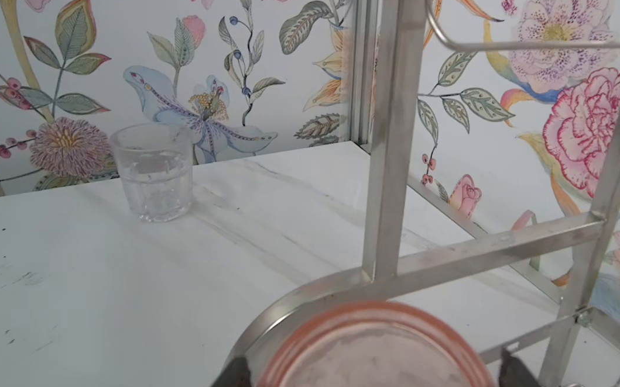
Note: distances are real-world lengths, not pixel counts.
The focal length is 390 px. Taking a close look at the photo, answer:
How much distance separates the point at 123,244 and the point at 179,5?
321 mm

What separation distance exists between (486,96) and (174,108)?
1.514ft

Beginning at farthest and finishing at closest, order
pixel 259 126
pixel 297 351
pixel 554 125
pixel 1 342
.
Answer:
1. pixel 259 126
2. pixel 554 125
3. pixel 1 342
4. pixel 297 351

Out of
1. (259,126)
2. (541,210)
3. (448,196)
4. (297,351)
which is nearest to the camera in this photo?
(297,351)

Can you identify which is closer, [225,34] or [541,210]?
[541,210]

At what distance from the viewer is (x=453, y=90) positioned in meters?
0.522

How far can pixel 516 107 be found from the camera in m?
0.433

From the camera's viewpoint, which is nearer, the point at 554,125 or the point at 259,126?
the point at 554,125

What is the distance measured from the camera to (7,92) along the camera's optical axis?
21.88 inches

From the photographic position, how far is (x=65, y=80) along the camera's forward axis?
571 mm

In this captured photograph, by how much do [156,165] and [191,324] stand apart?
0.183 metres

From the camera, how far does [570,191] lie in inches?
15.26

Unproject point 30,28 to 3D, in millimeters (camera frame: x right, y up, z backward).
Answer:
(-340, 196, -533)

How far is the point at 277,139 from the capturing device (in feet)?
2.369

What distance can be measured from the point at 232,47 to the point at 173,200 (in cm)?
25.8

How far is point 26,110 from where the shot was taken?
573 millimetres

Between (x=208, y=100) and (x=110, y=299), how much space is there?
343 mm

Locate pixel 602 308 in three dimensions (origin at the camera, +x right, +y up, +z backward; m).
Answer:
(0.303, -0.112, -0.376)

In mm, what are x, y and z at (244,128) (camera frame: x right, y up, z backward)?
(-106, 108, -691)

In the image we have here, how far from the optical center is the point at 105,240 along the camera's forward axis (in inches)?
18.44

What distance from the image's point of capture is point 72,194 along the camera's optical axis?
550mm

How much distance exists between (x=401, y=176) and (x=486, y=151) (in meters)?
0.379

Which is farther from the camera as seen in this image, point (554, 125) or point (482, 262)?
point (554, 125)
